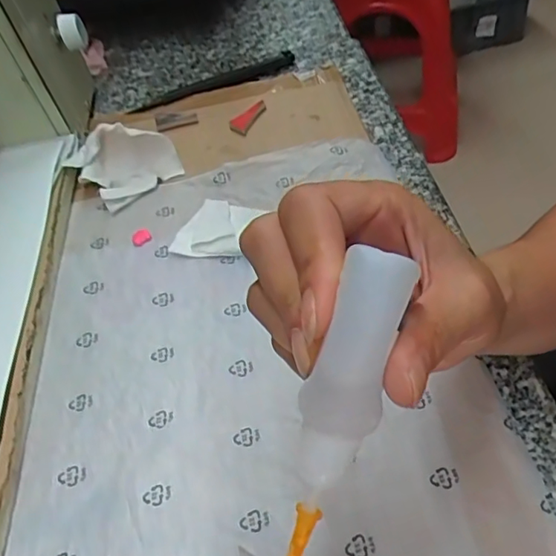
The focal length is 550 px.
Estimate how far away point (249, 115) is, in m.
0.427
